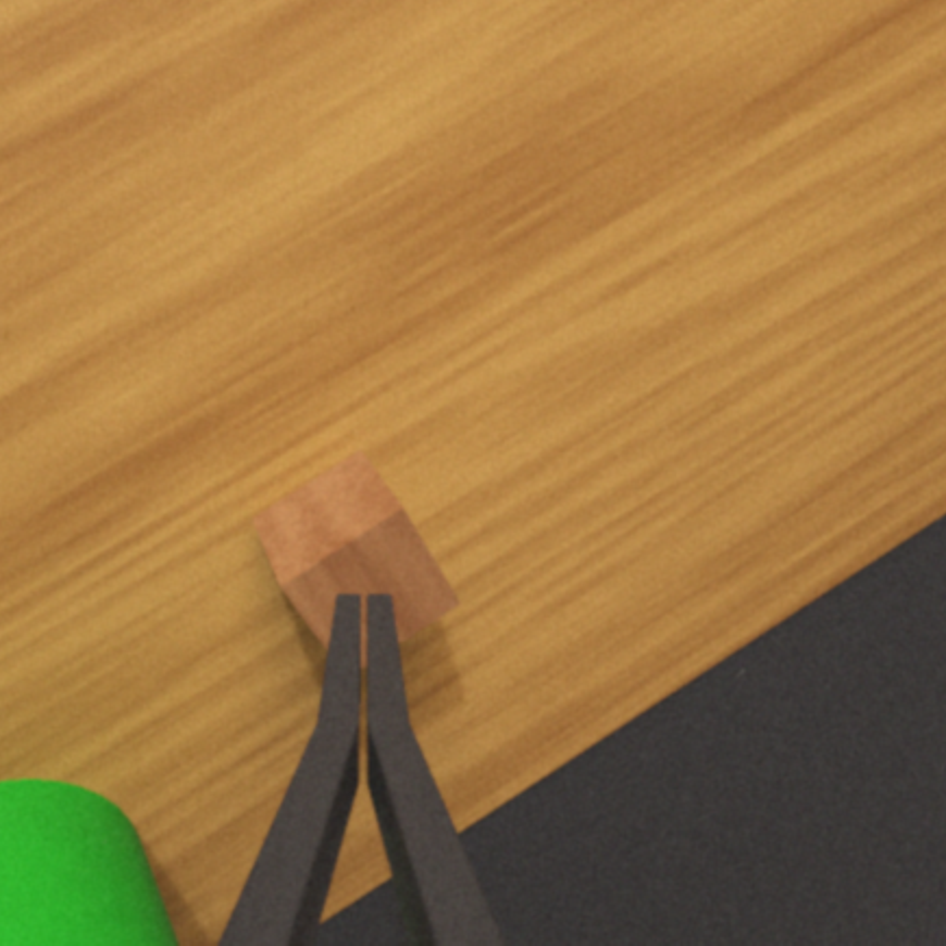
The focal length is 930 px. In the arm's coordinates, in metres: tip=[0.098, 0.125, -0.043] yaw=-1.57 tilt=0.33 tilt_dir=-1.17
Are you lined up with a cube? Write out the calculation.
Cube: pixel (353, 551)
Where the gripper would land: (291, 487)
Gap right in the picture ≈ 0.006 m
Gap up in the picture ≈ -0.001 m
Picture right, in the arm's axes = (cos(yaw), sin(yaw)) = (cos(-1.57), sin(-1.57)) = (0.001, -1.000)
Picture up, in the arm's axes = (-sin(yaw), cos(yaw)) = (1.000, 0.001)
Move = gap right * picture right + gap up * picture up = 0.006 * (0.001, -1.000) + (-0.001) * (1.000, 0.001) = (-0.001, -0.006) m
Target = tip + move = (0.098, 0.125) + (-0.001, -0.006) = (0.097, 0.119) m
Length of the move = sqrt((-0.001)^2 + (-0.006)^2) = 0.006 m
Lined up (within 0.02 m)? 0.006 < 0.02, so yes
